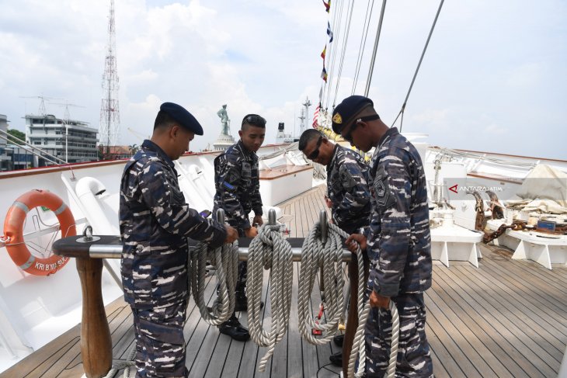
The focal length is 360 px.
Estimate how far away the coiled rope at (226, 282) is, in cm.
166.5
